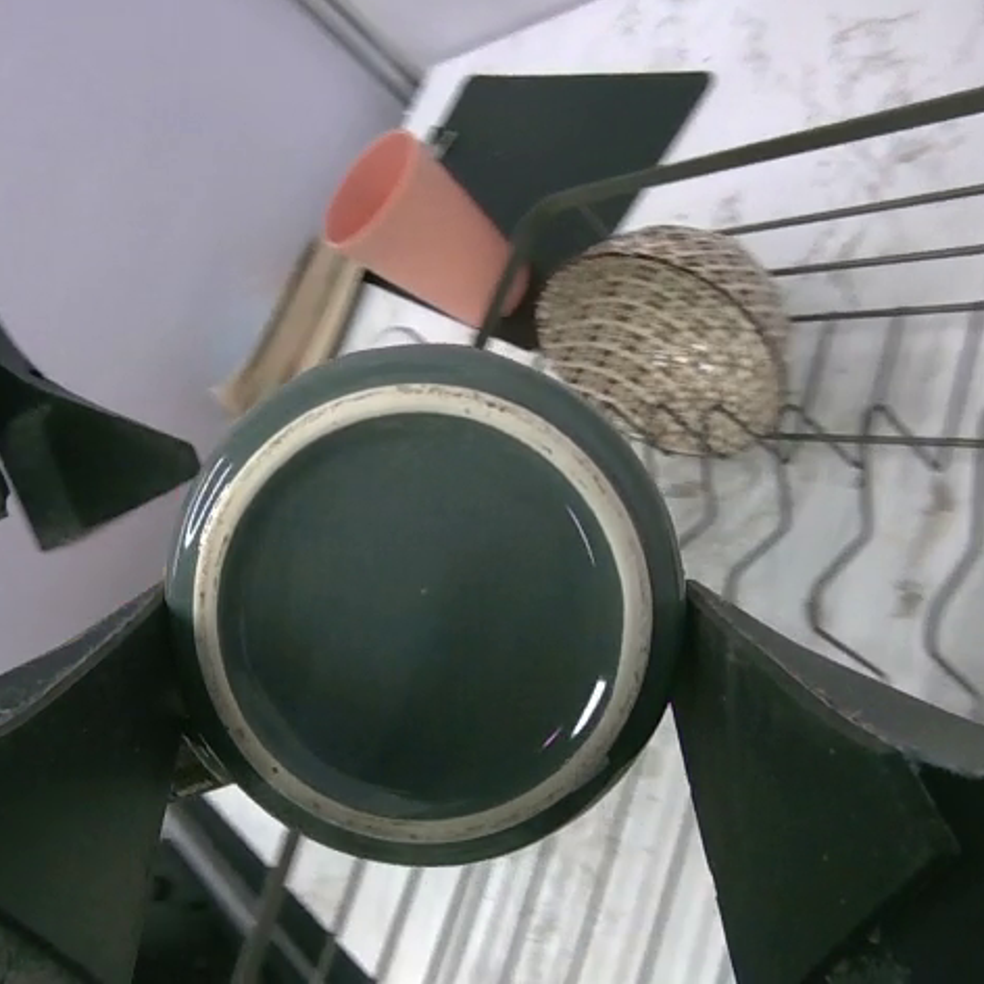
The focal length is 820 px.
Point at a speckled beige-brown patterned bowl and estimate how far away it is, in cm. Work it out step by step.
Pixel: (661, 326)
Endpoints: (540, 339), (786, 339)
Size in pixels = 786 − 540 = 246 px
Real size ≈ 11.0 cm
Depth = focal length × real size ÷ size in pixels = 820 × 11.0 ÷ 246 = 36.7 cm
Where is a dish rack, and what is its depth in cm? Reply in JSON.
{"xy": [907, 526], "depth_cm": 33.3}
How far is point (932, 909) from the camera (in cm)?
6.7
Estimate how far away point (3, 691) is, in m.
0.094
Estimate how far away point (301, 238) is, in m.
0.842
